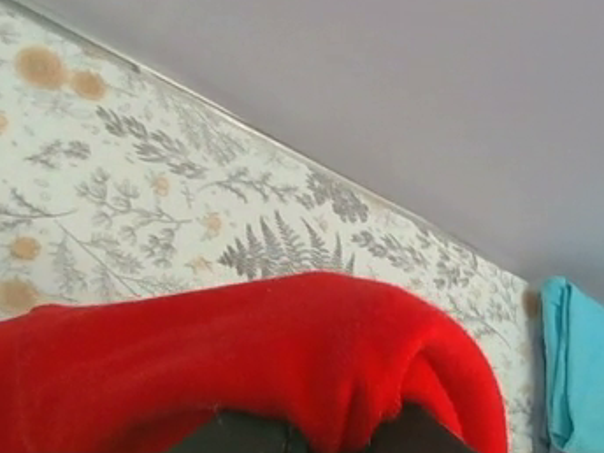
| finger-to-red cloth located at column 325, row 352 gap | 0.050 m |
